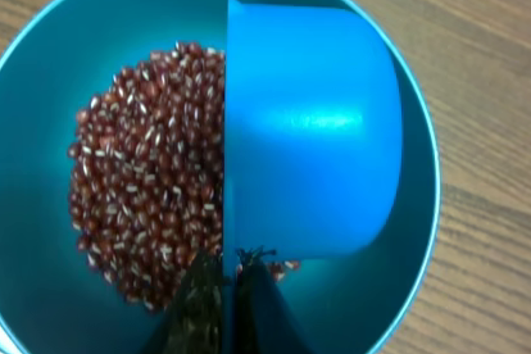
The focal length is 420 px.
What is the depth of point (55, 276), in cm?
16.6
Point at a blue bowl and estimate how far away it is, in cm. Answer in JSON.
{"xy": [146, 4], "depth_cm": 17.3}
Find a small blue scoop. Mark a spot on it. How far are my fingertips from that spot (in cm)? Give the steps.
Where the fingertips would meet: pixel (238, 277), depth ~ 9.5 cm
Small blue scoop: pixel (312, 90), depth ~ 10.1 cm
Forward = object depth - fingertip depth = 10.1 - 9.5 = 0.6 cm
Right of the fingertips ~ 1.8 cm
Down from the fingertips ~ -4.3 cm
Straight-line distance = sqrt(forward**2 + right**2 + down**2) = sqrt(0.6**2 + 1.8**2 + (-4.3)**2) = 4.7 cm
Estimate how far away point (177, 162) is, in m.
0.185
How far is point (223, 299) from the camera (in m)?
0.070
